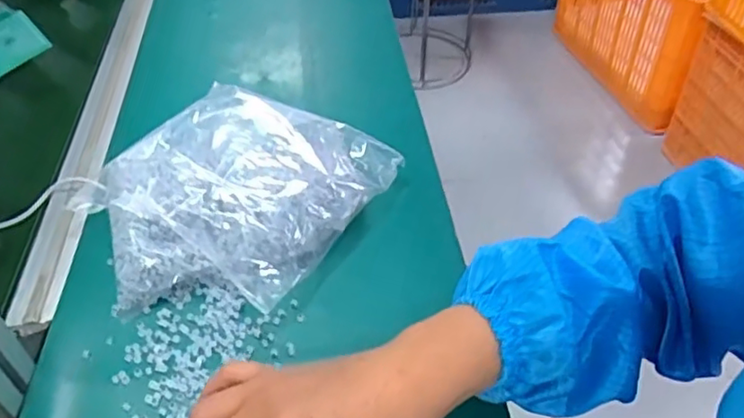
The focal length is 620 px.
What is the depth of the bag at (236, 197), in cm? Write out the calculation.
Edges: (119, 310), (321, 117)
True size ≈ 22.5 cm
Size in the image = √((321 − 119)² + (310 − 117)²) = 279 px
Depth = focal length × true size ÷ size in the image = 620 × 22.5 ÷ 279 = 50.0 cm
